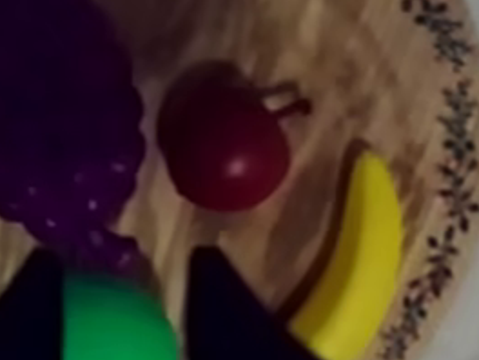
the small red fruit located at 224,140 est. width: 55 mm.
